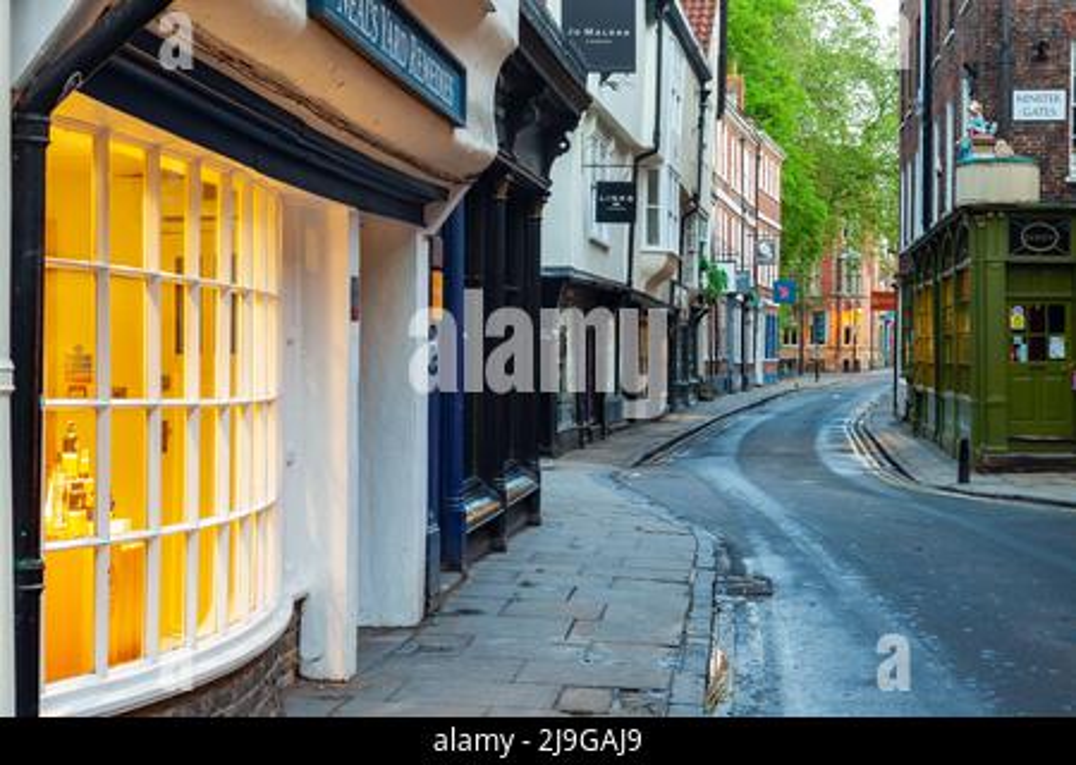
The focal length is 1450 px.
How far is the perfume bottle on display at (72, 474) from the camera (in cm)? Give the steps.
Edge pixels: (70, 422), (70, 539)
Real span ≈ 40.7 cm
Apparent span = 539 - 422 = 117 px
Distance from the camera = focal length × real span / apparent span = 1450 × 40.7 / 117 = 504.4 cm
